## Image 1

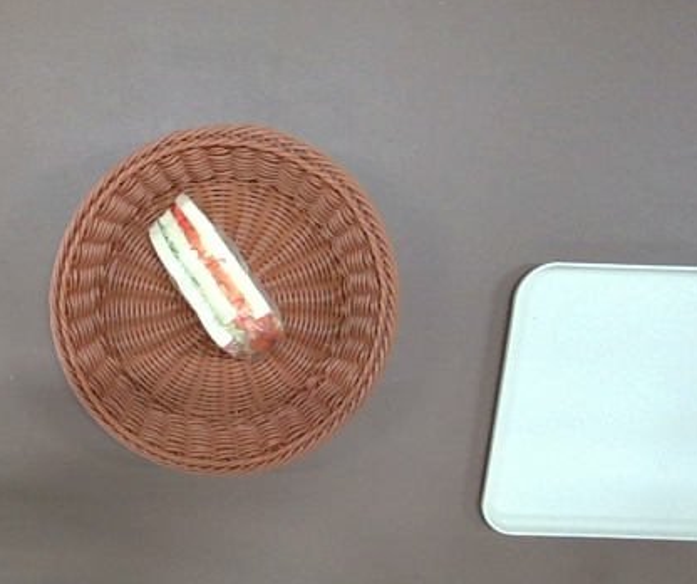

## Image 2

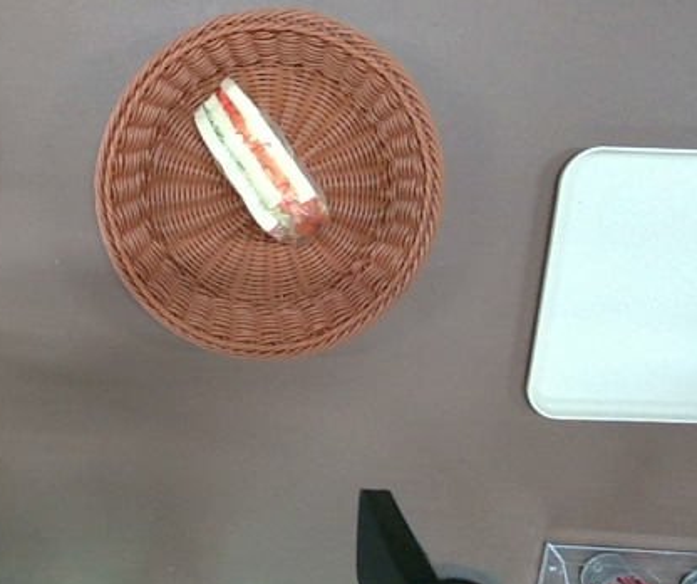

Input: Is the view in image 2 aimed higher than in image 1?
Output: no
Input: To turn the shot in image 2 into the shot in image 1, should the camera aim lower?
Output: no
